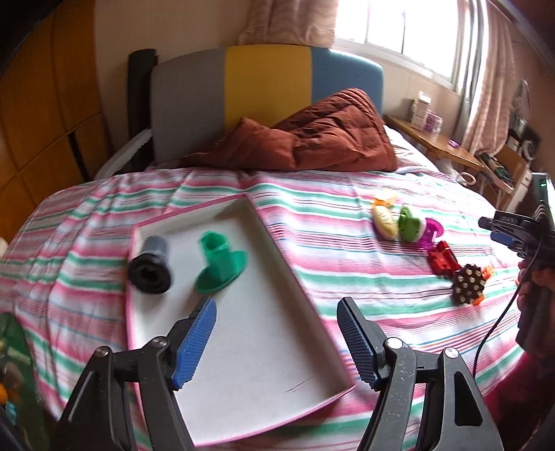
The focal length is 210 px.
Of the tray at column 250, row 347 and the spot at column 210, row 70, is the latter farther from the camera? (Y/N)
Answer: Y
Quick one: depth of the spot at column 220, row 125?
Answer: Roughly 32.9 inches.
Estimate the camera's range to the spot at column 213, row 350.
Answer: Depth: 7.6 inches.
